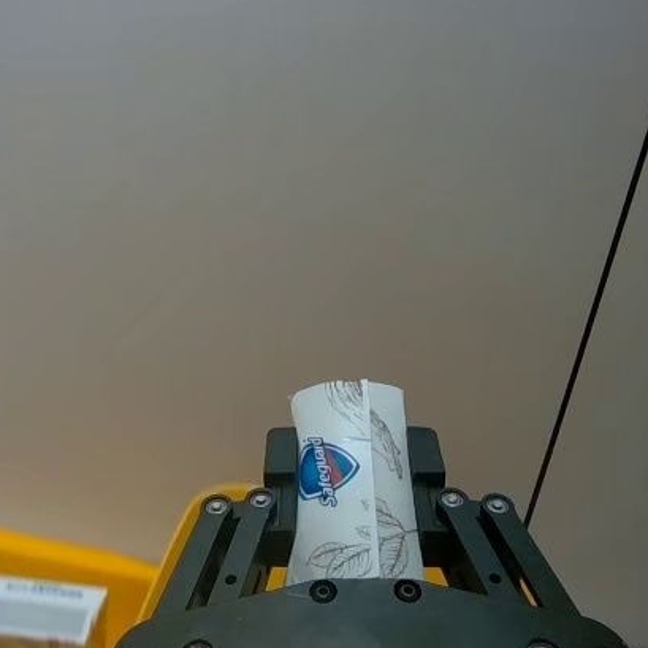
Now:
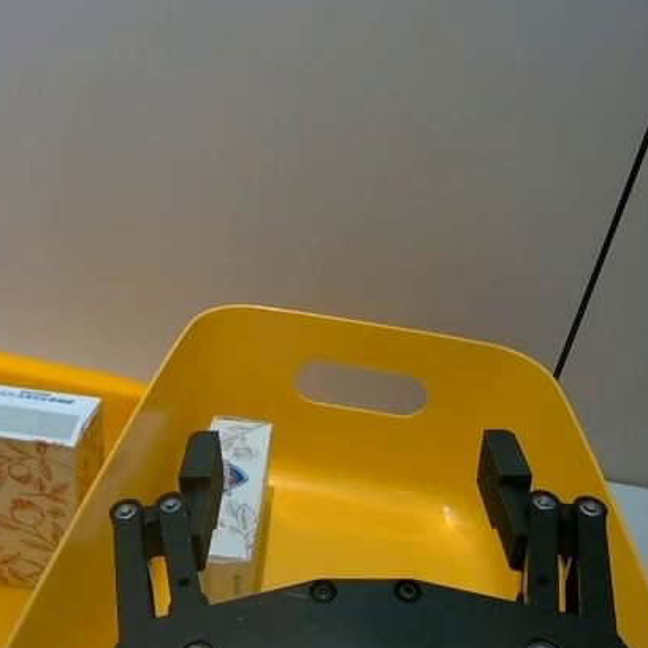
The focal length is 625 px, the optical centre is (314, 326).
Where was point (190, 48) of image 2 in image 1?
[194, 265]
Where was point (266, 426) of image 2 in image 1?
hidden
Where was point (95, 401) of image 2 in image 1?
[102, 593]
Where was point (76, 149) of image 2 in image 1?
[87, 343]
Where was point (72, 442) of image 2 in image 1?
[82, 639]
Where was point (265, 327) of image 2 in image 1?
hidden
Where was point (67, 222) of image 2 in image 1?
[73, 404]
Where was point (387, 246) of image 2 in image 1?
hidden
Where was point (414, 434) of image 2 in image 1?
hidden
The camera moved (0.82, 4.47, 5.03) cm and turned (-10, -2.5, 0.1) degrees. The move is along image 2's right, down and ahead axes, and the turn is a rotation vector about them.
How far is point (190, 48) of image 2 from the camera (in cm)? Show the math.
Same point in image 1: (194, 265)
Lens distortion: small
Without the rotation = (194, 265) rotated by (10, 2.5, -0.1) degrees = (218, 153)
Parallax in y = 153 - 48 = 105 px
Pixels from centre = 153 - 326 = -173 px
Depth = (focal length * move down - pixels from centre * move ahead) / parallax = (625 * 4.47 - (-173) * 5.03) / 105 = (2793.75 - (-870.19)) / 105 = 3663.94 / 105 = 34.9 cm
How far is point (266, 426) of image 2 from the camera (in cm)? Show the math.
Same point in image 1: hidden, so can't triangulate
Estimated depth ~ 33.5 cm
